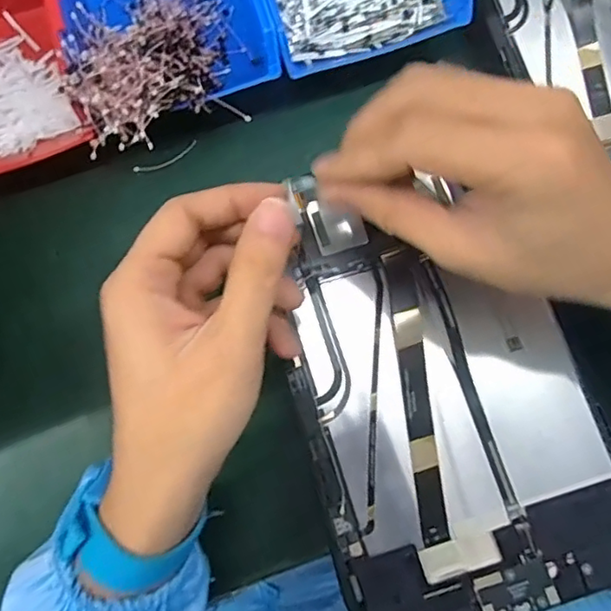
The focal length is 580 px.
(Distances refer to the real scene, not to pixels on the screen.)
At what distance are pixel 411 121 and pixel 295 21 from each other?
214mm

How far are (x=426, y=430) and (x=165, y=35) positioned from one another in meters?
0.270

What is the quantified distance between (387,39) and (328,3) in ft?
0.170

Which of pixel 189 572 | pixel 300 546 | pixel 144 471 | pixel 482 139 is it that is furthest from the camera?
pixel 300 546

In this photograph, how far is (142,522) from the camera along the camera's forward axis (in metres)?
0.230

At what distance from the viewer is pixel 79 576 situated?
23.8cm

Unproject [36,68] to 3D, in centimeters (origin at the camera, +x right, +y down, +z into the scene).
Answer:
(-18.4, -16.2, 36.8)

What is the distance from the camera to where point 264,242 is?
0.225m

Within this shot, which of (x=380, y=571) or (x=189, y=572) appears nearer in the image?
(x=189, y=572)

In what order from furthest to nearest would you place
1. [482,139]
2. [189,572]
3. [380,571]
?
[380,571] > [189,572] > [482,139]

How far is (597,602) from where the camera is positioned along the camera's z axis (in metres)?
0.337

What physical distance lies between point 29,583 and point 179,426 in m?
0.110

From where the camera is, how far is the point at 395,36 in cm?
36.1

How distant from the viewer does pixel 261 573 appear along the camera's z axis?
36.2 centimetres

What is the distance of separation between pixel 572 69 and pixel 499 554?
0.287 metres

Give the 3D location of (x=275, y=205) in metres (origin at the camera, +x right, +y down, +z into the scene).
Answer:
(-0.013, -0.041, 0.228)

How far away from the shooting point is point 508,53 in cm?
36.4

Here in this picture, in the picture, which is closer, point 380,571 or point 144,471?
point 144,471

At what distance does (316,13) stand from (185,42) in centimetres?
10.2

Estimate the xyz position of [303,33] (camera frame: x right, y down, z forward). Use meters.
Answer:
(-0.001, -0.185, 0.373)

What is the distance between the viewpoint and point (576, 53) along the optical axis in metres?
0.365

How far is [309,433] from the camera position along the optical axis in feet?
1.012

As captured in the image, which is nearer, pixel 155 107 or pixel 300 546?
pixel 155 107
